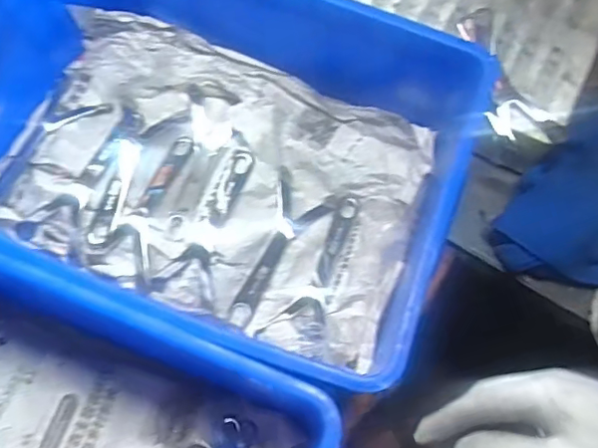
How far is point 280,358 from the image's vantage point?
0.48m

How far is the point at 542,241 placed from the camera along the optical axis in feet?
2.19

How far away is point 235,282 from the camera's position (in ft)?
2.09

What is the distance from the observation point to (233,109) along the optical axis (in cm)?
68.1

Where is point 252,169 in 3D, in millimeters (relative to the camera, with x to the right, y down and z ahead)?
(-56, -64, 671)

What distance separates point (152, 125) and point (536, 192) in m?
0.47

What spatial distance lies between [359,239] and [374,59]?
205mm

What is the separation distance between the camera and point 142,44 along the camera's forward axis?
2.228 feet

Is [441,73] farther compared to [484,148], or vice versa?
[484,148]

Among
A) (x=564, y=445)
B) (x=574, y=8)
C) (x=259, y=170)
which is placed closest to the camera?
(x=564, y=445)

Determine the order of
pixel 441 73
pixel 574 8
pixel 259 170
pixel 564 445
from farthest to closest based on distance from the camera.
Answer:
pixel 574 8 → pixel 259 170 → pixel 441 73 → pixel 564 445

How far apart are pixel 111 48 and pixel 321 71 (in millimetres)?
262

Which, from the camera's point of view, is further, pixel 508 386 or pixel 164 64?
pixel 164 64

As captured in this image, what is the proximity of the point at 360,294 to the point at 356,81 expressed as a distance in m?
0.26

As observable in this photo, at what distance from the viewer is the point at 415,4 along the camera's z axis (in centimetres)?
78.1

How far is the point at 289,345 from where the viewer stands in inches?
23.99

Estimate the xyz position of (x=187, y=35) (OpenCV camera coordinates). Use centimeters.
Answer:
(-13.5, -22.8, 67.8)

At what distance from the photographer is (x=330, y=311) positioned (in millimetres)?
626

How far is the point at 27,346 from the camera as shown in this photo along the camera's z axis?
639 millimetres

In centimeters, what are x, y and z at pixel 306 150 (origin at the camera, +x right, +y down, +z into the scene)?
(0.8, -8.7, 67.7)

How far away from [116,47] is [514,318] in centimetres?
59.6

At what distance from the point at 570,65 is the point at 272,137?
15.33 inches

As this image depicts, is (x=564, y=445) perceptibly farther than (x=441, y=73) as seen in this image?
No
